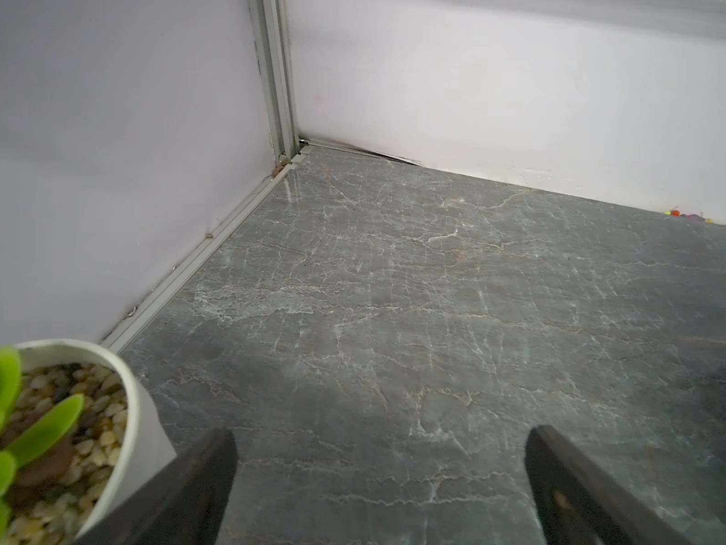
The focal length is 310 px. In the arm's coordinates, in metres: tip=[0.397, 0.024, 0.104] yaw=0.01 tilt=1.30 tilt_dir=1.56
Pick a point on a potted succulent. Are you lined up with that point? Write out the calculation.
Potted succulent: at (52, 441)
Where the gripper would land if it went straight down: (362, 513)
Error right in the picture ≈ -0.097 m
Error up in the picture ≈ -0.001 m
Picture right, in the arm's axes = (cos(yaw), sin(yaw)) = (cos(0.01), sin(0.01)) = (1.000, 0.010)
Picture up, in the arm's axes = (-sin(yaw), cos(yaw)) = (-0.010, 1.000)
Move = error right × picture right + error up × picture up = -0.097 × (1.000, 0.010) + (-0.001) × (-0.010, 1.000) = (-0.097, -0.002) m
Target = tip + move = (0.397, 0.024) + (-0.097, -0.002) = (0.300, 0.022) m
Distance to move = √((-0.097)² + (-0.002)²) = 0.097 m
Lined up (within 0.02 m)? 0.097 ≥ 0.02, so no
